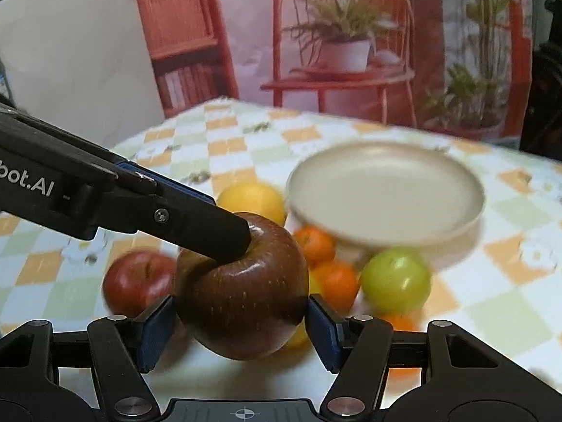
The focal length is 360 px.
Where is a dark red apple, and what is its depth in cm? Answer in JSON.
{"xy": [242, 308], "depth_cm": 12.1}
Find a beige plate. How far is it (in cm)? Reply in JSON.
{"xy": [376, 195], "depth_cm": 35.1}
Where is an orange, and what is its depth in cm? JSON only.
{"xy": [317, 245], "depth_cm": 26.6}
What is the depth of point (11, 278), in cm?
33.5
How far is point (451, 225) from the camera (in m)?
0.288
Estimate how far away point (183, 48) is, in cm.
87.5
